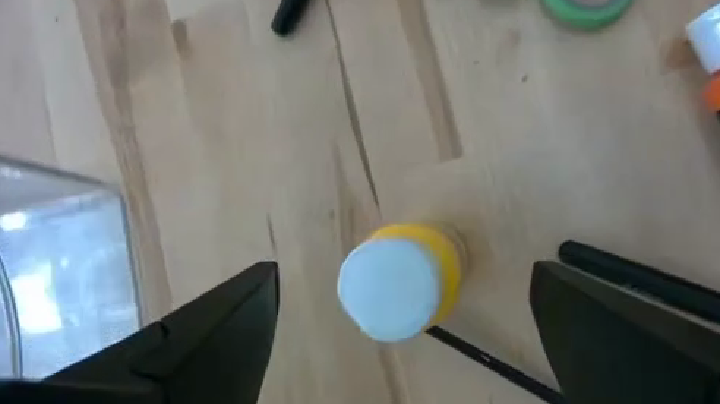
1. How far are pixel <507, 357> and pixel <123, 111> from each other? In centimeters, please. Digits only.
23.1
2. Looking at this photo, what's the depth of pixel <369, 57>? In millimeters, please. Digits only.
224
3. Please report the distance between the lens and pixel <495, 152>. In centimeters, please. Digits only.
20.9
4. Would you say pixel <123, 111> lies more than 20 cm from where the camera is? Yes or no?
Yes.
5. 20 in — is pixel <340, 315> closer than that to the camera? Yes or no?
Yes.
